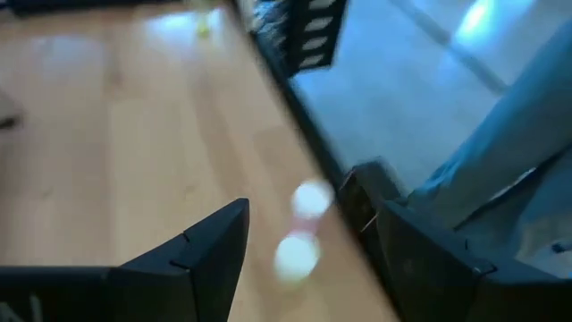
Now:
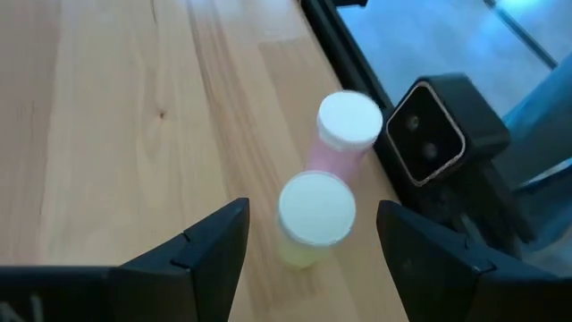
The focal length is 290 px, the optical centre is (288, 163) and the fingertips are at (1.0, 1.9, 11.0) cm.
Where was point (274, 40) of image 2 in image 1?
[264, 128]
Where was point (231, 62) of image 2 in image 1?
[233, 147]
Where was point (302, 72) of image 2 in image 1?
[284, 153]
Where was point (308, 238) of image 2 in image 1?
[294, 276]
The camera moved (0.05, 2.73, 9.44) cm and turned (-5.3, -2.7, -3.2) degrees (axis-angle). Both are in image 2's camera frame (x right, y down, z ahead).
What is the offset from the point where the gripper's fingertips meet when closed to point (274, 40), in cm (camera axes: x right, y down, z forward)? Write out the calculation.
Match in image 1: (264, 128)
Lens distortion: small
Corrected for the turn = (264, 128) rotated by (5.3, 2.7, 3.2) degrees = (280, 100)
Disparity in y = 100 - 40 = 60 px
Pixels from centre = 100 - 163 = -63 px
Depth = (focal length * move down - pixels from centre * move ahead) / disparity = (290 * 2.73 - (-63) * 9.44) / 60 = (791.7 - (-594.72)) / 60 = 1386.42 / 60 = 23.1 cm
Right of the camera = (x - centre x) * depth / focal length = (274 - 288) * 23.1 / 290 = -1.1 cm
Down from the camera = (y - centre y) * depth / focal length = (40 - 163) * 23.1 / 290 = -9.8 cm
Offset = (right, down, depth) - fingertips = (-1.1, -9.8, 23.1) - (1.0, 1.9, 11.0) = (-2.1, -11.7, 12.1) cm
Between the fingers? no
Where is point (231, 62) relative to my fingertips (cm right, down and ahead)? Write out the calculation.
Match in image 1: (233, 147)
Lens distortion: small
Corrected for the turn = (233, 147) rotated by (5.3, 2.7, 3.2) degrees = (248, 117)
Disparity in y = 117 - 62 = 55 px
Pixels from centre = 117 - 163 = -46 px
Depth = (focal length * move down - pixels from centre * move ahead) / disparity = (290 * 2.73 - (-46) * 9.44) / 55 = (791.7 - (-434.24)) / 55 = 1225.94 / 55 = 22.3 cm
Right of the camera = (x - centre x) * depth / focal length = (231 - 288) * 22.3 / 290 = -4.4 cm
Down from the camera = (y - centre y) * depth / focal length = (62 - 163) * 22.3 / 290 = -7.8 cm
Offset = (right, down, depth) - fingertips = (-4.4, -7.8, 22.3) - (1.0, 1.9, 11.0) = (-5.4, -9.7, 11.3) cm
Between the fingers? no
